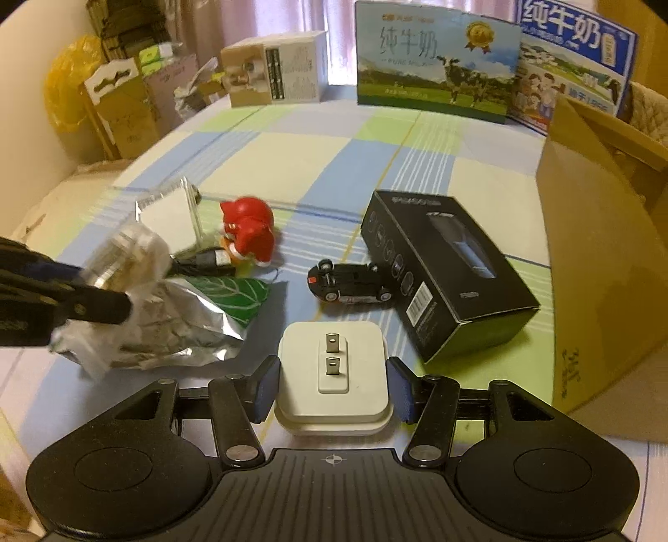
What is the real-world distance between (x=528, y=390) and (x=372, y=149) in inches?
13.30

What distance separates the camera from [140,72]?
0.976m

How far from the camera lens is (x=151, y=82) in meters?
0.815

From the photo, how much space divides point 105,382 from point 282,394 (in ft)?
0.567

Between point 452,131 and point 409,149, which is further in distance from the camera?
point 452,131

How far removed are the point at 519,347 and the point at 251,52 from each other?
0.593 meters

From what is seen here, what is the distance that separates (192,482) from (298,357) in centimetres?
10.1

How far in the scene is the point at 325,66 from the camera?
493 millimetres

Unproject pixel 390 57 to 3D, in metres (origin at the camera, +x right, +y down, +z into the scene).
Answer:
(0.095, -0.384, 0.406)

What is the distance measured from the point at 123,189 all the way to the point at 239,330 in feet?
1.217

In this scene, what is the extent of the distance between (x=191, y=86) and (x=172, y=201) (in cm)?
101.2

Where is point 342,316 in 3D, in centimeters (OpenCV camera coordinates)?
(0.7, 2.0, 22.7)

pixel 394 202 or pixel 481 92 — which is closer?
pixel 394 202

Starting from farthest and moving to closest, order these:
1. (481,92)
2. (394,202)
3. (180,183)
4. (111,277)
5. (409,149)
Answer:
1. (481,92)
2. (409,149)
3. (180,183)
4. (394,202)
5. (111,277)

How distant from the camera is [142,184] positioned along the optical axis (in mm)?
375

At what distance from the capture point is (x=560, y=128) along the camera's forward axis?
0.792ft

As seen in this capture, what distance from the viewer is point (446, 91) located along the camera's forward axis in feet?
1.422

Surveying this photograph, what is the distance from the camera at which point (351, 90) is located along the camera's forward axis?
0.547 metres

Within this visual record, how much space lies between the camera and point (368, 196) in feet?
1.030

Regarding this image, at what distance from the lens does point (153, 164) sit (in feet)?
1.357

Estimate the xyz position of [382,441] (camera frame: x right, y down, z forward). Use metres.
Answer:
(0.027, 0.082, 0.152)

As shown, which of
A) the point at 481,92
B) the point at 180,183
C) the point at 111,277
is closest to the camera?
the point at 111,277
